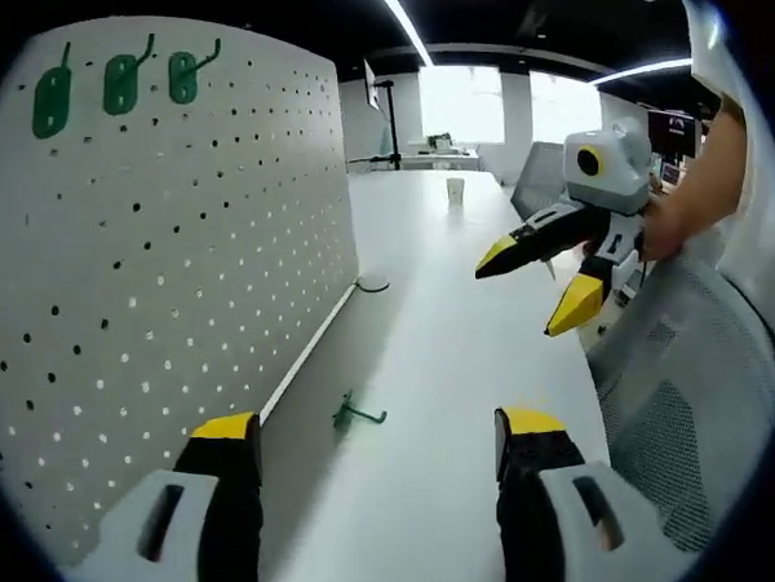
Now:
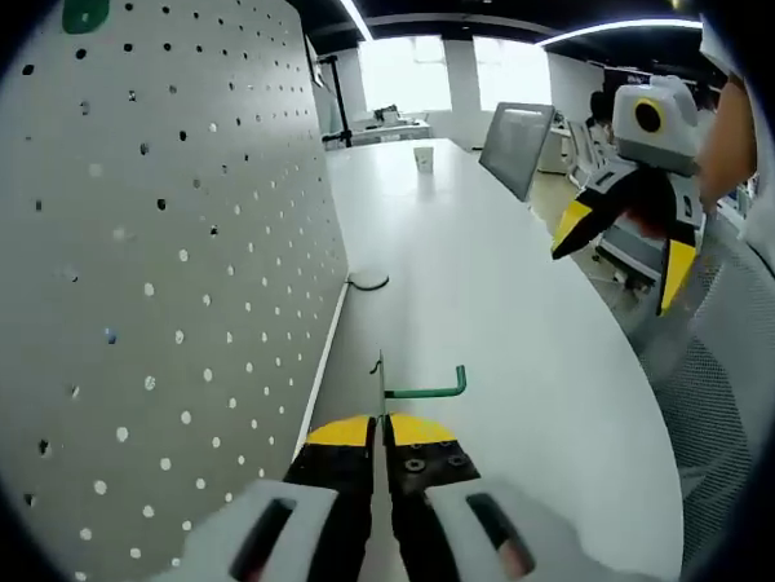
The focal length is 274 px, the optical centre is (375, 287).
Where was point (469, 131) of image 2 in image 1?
[518, 166]
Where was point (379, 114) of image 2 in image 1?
[432, 140]
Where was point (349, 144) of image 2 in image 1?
[398, 166]
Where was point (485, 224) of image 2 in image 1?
hidden
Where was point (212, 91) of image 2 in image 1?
[259, 135]
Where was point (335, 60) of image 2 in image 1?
[391, 85]
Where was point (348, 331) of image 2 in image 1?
[342, 323]
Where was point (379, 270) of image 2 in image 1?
[383, 278]
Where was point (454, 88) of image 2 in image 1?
[507, 122]
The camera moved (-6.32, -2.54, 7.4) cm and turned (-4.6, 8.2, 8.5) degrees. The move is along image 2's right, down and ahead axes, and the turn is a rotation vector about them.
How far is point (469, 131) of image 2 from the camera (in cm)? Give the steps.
Same point in image 1: (518, 166)
Lens distortion: too large to triangulate
Depth by eye ≈ 474.8 cm
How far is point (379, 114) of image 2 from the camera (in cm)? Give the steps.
Same point in image 1: (432, 140)
Lens distortion: too large to triangulate
Depth by eye ≈ 325.5 cm
